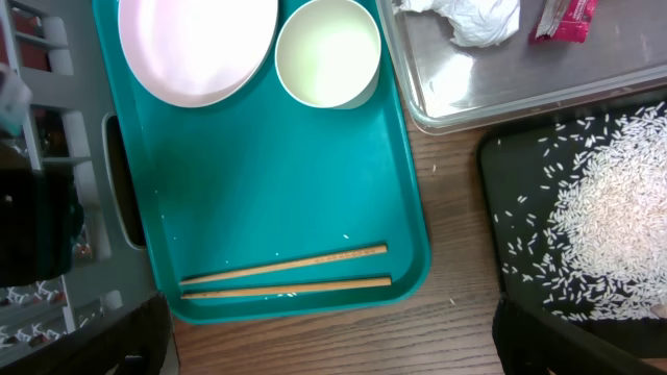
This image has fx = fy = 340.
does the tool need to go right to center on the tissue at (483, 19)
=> yes
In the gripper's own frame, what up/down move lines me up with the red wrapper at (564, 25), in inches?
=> 3.0 up
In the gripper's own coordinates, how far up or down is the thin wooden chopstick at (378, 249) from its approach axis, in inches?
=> 4.6 down
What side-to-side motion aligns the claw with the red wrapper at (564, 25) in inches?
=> 6.2 to the right
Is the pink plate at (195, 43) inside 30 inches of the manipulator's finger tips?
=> yes
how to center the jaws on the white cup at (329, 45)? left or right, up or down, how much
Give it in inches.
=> 0.1 to the left and 2.5 up
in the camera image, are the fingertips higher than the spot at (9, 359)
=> yes
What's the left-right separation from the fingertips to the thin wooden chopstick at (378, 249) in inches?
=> 1.7 to the right
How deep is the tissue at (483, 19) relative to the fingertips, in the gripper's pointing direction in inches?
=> 8.1
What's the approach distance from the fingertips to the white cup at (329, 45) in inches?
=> 7.4
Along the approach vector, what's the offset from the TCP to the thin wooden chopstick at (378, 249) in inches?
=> 7.7
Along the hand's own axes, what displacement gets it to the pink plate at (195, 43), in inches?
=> 5.7 to the left, 2.4 up and 12.3 forward
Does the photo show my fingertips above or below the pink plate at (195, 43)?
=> below
